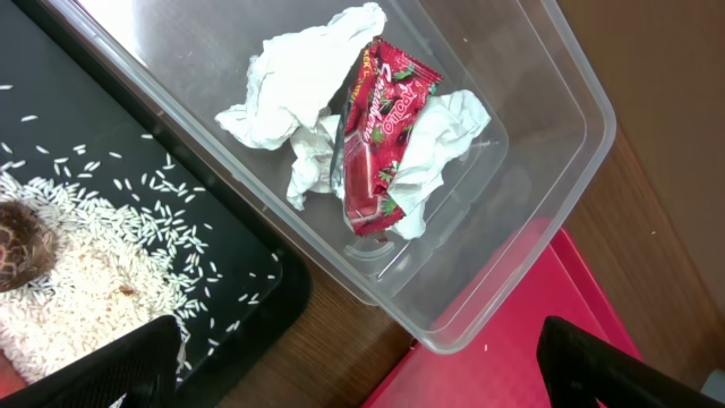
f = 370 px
Straight-line range from the fingertips to the black tray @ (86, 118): 20.9 centimeters.
Depth-wise, along the approach, the red wrapper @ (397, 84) lies in front of the fingers by 18.1 centimeters.
In the wrist camera view, aligning the jaws with the red wrapper takes a move of 2.3 centimeters to the right and 3.7 centimeters up.
